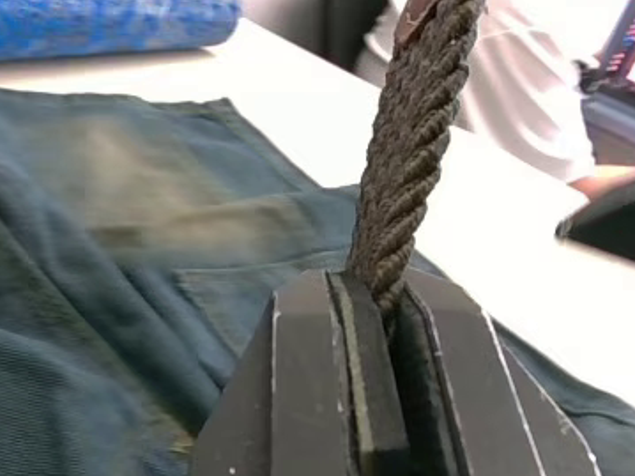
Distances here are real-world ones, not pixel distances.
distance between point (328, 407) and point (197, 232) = 30.0cm
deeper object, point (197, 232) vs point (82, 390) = point (197, 232)
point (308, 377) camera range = 6.4cm
